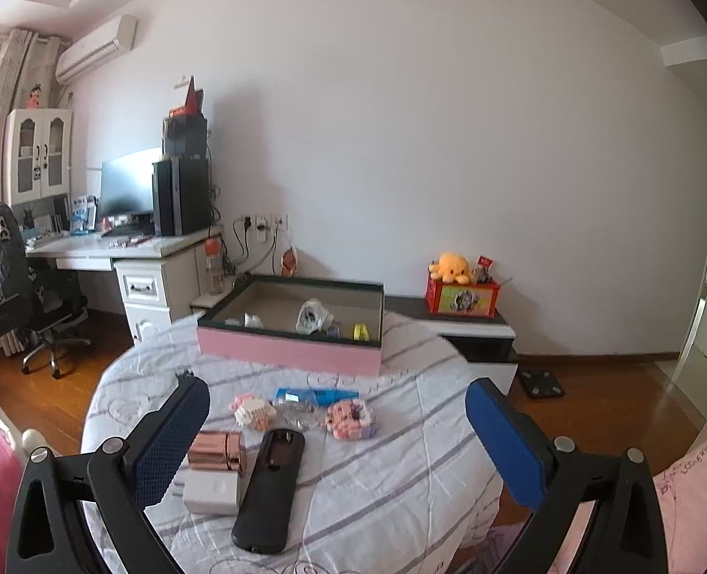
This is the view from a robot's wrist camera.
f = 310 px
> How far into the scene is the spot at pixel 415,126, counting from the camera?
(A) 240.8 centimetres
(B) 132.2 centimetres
B
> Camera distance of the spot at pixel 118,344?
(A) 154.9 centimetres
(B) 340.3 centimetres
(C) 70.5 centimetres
A
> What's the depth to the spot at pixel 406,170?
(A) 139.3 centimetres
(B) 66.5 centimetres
A
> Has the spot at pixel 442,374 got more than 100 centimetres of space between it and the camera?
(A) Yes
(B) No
B
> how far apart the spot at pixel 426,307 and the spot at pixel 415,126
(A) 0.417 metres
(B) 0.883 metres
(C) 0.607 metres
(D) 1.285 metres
B
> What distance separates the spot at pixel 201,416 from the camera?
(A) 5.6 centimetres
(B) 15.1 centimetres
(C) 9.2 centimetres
C
